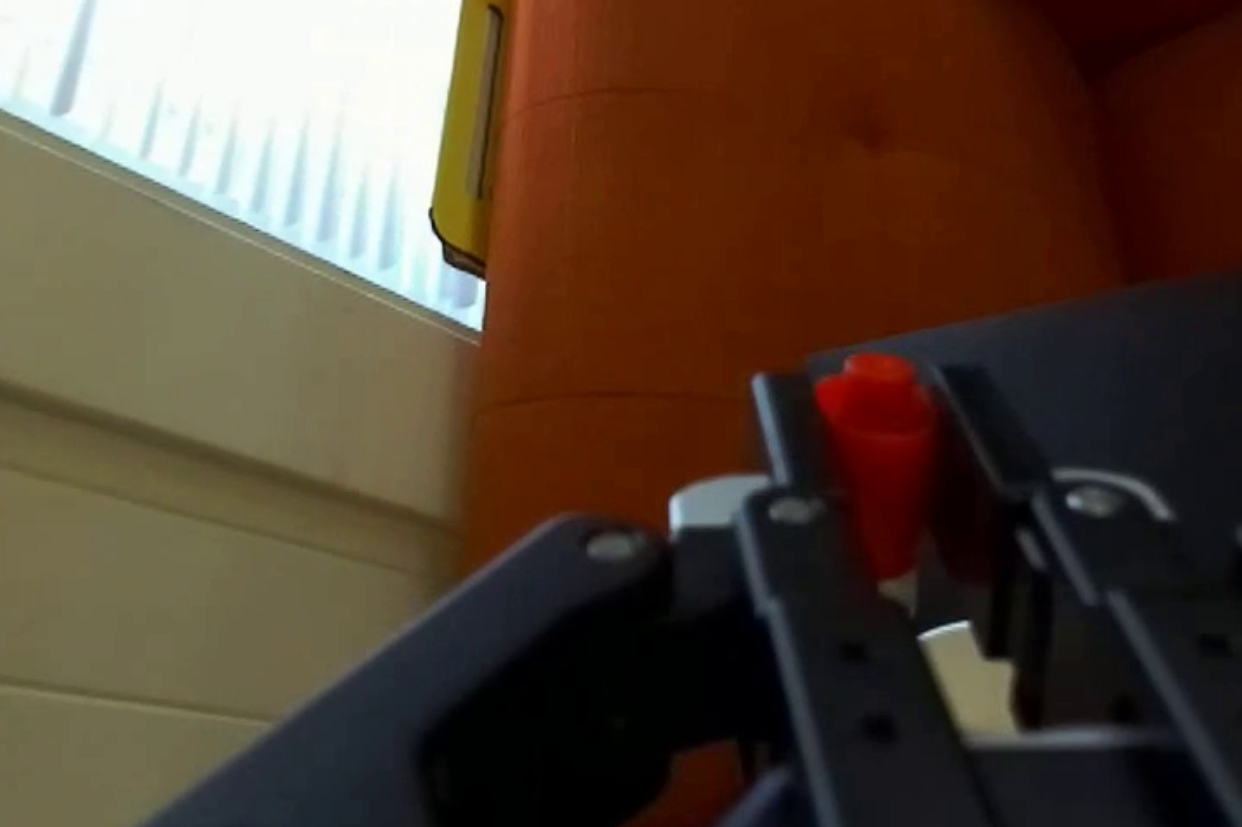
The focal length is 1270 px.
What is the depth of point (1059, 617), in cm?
12.1
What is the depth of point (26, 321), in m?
0.52
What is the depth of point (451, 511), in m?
0.68
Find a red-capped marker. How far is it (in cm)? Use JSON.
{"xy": [876, 406], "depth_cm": 16.3}
